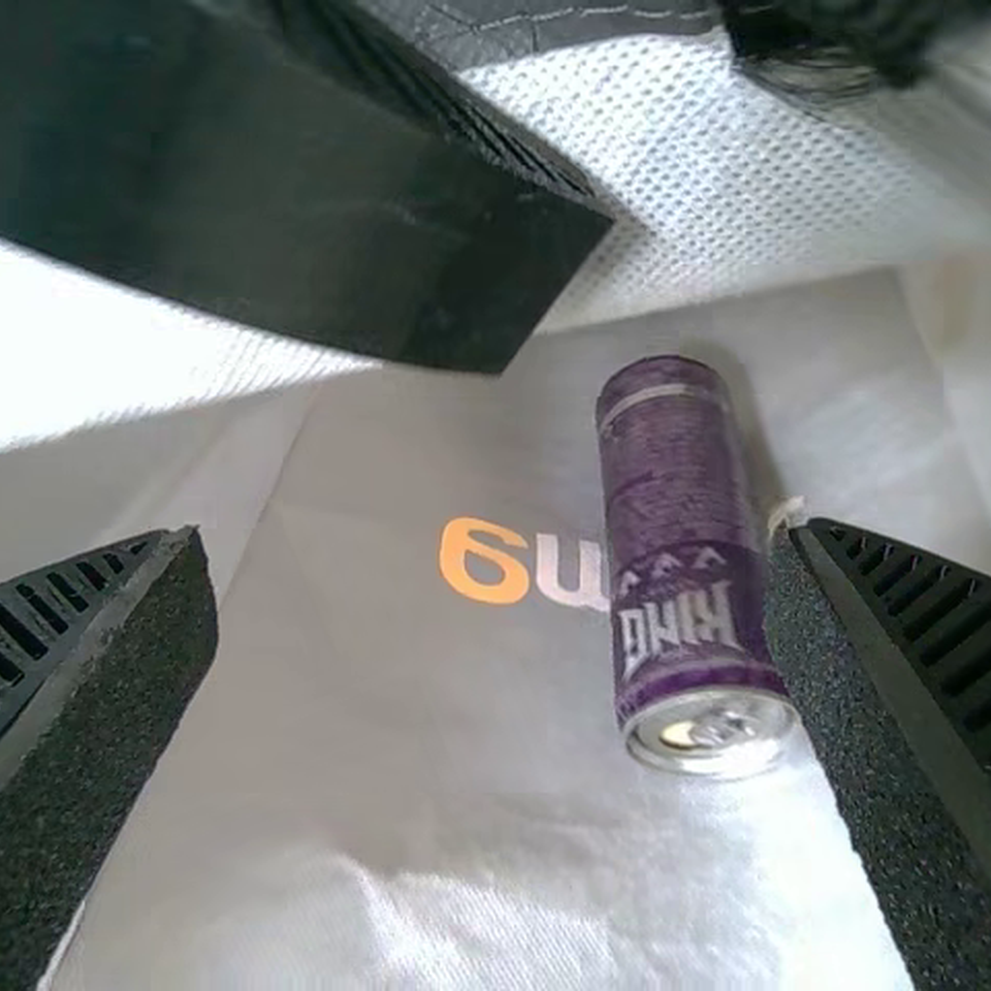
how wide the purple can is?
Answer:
0.048 metres
